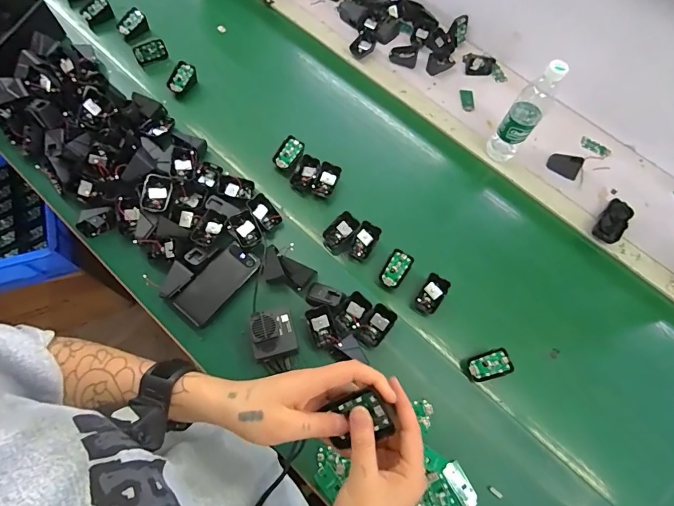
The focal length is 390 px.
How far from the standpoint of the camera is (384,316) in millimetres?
673

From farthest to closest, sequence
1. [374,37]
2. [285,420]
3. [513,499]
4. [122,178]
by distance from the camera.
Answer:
[374,37] > [122,178] > [513,499] > [285,420]

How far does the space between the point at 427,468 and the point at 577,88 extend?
0.88 metres

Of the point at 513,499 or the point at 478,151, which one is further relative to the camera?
the point at 478,151

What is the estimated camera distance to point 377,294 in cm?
71.8

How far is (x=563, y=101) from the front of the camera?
930 millimetres

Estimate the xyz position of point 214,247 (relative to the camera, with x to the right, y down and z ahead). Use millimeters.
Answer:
(-222, -9, 706)

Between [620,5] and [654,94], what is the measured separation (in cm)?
21.0

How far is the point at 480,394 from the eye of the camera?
2.159 ft

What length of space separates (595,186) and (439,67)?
1.501 feet

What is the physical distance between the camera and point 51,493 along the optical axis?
205 millimetres

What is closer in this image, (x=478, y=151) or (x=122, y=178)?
(x=122, y=178)

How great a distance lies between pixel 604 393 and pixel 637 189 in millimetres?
461

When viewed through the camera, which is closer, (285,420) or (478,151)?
(285,420)

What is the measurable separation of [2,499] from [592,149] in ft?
3.62

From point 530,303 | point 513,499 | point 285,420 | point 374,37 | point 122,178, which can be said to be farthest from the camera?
point 374,37

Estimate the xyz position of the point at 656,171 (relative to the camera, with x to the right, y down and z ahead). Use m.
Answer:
(0.748, -0.191, 0.908)

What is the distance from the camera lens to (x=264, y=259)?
2.302 feet

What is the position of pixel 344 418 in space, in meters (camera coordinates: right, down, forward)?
(0.007, 0.147, 0.344)

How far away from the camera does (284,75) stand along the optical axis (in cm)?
89.1

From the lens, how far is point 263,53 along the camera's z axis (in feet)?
3.01

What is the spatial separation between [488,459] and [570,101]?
81.7 centimetres

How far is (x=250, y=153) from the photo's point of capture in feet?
2.71
